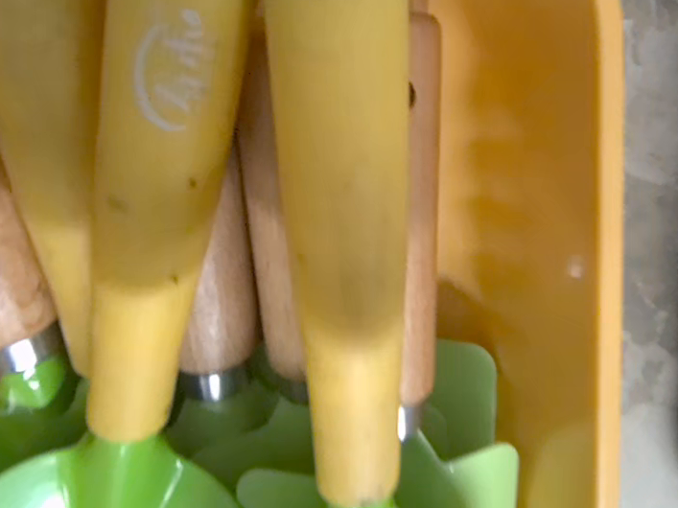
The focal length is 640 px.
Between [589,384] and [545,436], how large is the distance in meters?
0.03

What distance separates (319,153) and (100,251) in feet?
0.17

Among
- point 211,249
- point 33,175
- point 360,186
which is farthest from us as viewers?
point 211,249

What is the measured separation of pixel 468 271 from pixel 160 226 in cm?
9.0

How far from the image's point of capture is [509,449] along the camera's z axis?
0.527 feet

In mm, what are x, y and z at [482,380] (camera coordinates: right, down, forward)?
(41, 32, 177)

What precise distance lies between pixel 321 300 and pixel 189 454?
0.07 m

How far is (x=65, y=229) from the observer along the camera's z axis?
13.8 cm

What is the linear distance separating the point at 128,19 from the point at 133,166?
2.4cm

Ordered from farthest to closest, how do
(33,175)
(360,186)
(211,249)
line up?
1. (211,249)
2. (33,175)
3. (360,186)

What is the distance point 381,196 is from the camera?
113mm

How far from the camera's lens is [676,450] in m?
0.22

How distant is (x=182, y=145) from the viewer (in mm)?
122

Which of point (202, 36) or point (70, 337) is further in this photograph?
point (70, 337)

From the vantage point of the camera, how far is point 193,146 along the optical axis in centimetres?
12.3

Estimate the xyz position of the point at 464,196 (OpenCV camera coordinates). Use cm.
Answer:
(3.6, -1.5, 17.9)

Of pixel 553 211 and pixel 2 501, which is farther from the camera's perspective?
pixel 2 501

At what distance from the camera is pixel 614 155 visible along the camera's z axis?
0.388 ft

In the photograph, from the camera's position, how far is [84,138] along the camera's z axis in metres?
0.13

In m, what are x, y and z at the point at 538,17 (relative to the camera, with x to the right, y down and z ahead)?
(0.043, -0.047, 0.129)

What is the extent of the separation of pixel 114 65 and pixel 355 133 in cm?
4.4

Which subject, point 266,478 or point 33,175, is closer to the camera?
point 33,175

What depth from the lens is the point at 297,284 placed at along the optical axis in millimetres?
124
